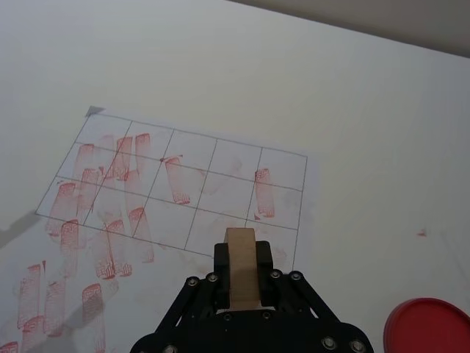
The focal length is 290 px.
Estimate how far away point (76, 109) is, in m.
0.271
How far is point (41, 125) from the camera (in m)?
0.262
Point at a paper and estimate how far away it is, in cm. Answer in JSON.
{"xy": [139, 202], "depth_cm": 23.3}
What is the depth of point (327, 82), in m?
0.288
